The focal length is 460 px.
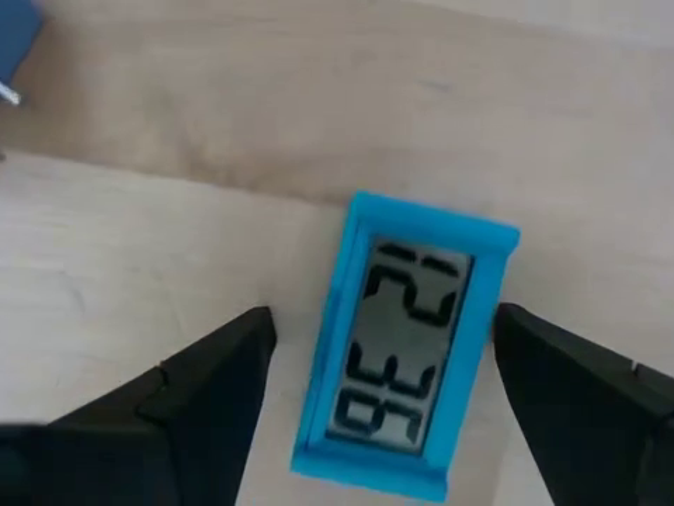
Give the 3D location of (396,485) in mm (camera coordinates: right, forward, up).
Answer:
(13, 96, -49)

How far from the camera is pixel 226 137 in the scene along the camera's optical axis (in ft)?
0.329

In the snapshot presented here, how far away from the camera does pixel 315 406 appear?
0.095 m

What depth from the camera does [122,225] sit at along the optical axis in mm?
103

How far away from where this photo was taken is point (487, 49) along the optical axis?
0.318 feet

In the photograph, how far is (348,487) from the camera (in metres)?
0.113

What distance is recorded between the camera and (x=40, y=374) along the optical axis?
0.109 m

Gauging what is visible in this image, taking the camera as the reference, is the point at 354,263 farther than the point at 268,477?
No

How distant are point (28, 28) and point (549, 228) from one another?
0.121 m

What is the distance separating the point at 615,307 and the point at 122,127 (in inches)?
4.71

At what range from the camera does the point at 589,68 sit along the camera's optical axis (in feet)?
0.320

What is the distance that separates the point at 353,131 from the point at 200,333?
0.191 ft

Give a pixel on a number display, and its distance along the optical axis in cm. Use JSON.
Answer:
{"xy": [409, 345], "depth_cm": 9.5}

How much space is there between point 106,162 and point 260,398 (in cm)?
6.2

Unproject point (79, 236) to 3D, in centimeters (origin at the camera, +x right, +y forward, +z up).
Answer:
(-5.9, 10.4, 0.4)

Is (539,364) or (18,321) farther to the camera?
(18,321)

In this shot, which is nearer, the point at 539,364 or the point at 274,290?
the point at 539,364

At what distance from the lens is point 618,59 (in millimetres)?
97
